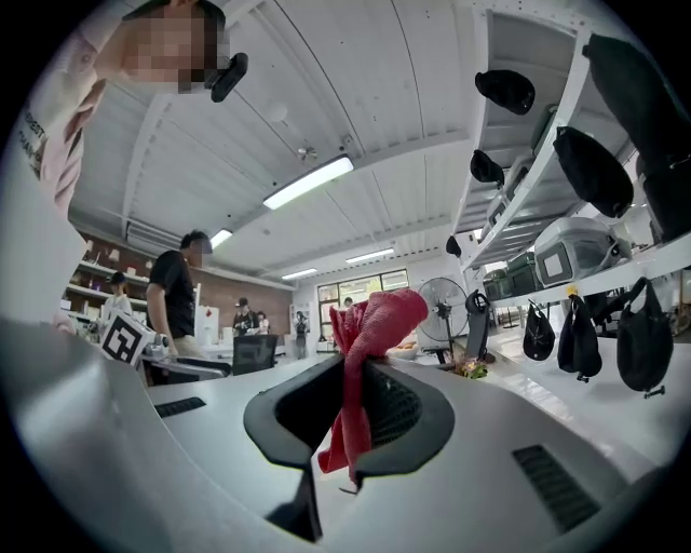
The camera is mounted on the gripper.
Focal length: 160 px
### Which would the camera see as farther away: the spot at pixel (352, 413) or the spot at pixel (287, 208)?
The spot at pixel (287, 208).

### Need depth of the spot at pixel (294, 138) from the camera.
1.41 metres.

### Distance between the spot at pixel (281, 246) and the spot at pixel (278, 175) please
2.14 metres.

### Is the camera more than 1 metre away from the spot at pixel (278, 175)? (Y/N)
Y.

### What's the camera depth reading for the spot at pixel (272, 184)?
1.97 metres.

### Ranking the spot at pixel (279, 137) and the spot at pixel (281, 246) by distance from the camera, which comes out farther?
The spot at pixel (281, 246).

